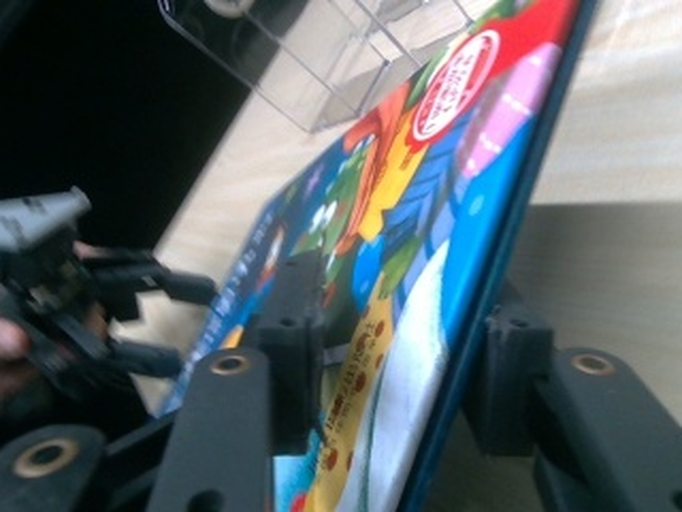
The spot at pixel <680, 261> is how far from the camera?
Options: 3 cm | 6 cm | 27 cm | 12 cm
12 cm
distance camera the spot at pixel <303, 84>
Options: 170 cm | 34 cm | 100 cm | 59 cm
34 cm
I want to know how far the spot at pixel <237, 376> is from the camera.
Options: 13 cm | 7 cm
7 cm
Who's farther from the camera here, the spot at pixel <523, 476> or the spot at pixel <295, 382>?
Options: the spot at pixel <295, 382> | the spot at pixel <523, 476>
the spot at pixel <523, 476>
